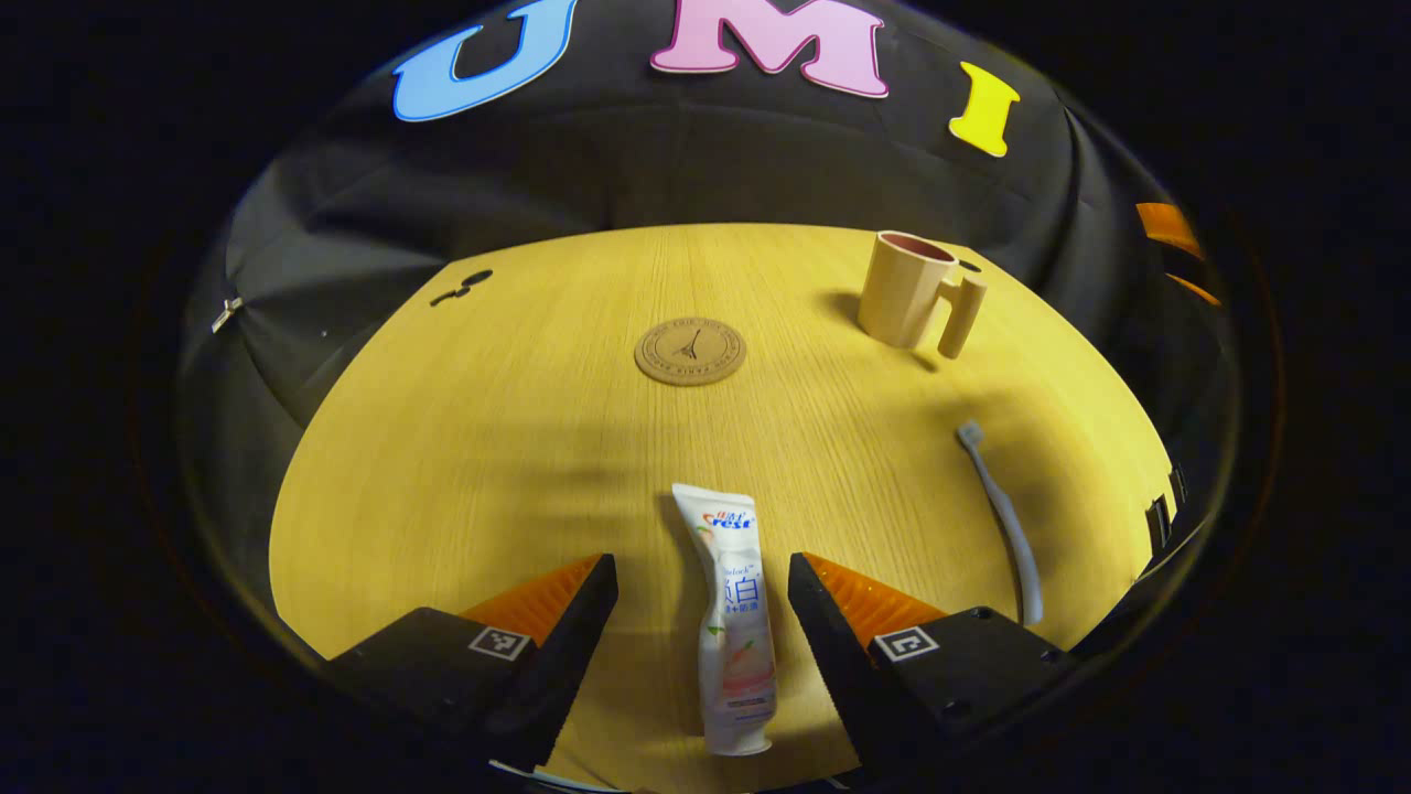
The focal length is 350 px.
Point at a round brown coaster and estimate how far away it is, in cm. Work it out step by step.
Pixel: (692, 345)
Endpoints: (635, 351), (744, 351)
Size in the image = 744 − 635 = 109 px
Actual size ≈ 8.9 cm
Depth = focal length × actual size ÷ size in the image = 350 × 8.9 ÷ 109 = 28.6 cm
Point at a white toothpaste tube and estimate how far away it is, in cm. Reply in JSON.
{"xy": [732, 660], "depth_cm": 11.7}
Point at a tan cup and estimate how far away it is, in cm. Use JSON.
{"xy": [908, 282], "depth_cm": 23.7}
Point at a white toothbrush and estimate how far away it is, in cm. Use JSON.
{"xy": [967, 433], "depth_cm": 21.7}
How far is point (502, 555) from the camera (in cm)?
16.5
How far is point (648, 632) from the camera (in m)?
0.140
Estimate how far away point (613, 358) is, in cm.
28.0
